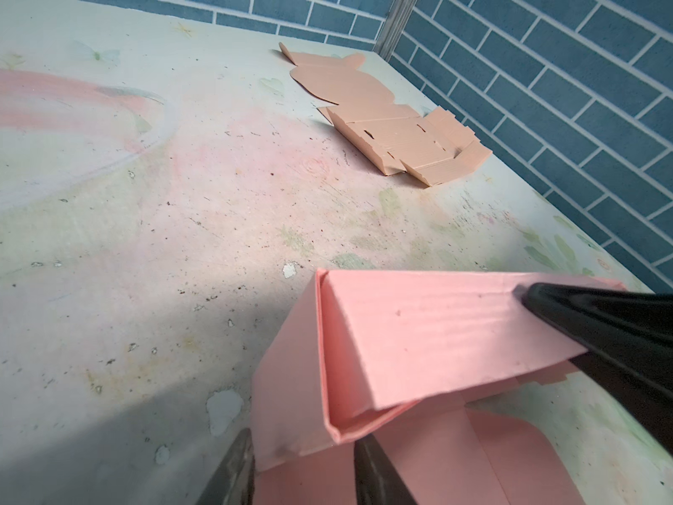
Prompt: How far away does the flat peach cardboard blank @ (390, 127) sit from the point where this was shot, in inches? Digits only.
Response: 18.3

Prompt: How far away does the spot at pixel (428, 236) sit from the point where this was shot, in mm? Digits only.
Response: 327

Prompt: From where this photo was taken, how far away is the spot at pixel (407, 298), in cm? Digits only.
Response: 9.0

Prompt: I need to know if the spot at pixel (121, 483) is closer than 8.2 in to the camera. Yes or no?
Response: yes

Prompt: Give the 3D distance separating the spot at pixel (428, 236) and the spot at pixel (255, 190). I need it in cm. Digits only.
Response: 19.2

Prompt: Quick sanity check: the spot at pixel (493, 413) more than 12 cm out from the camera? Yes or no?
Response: yes

